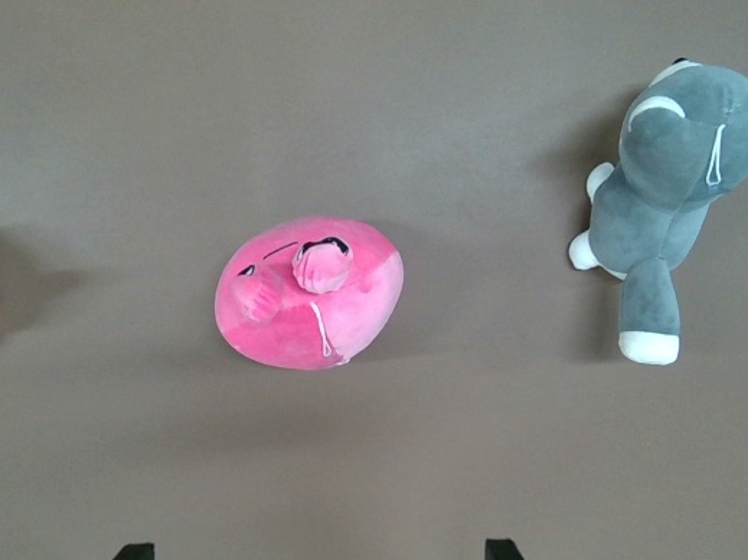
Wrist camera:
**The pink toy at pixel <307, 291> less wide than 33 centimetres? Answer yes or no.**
yes

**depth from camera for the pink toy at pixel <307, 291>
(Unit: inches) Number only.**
18.8

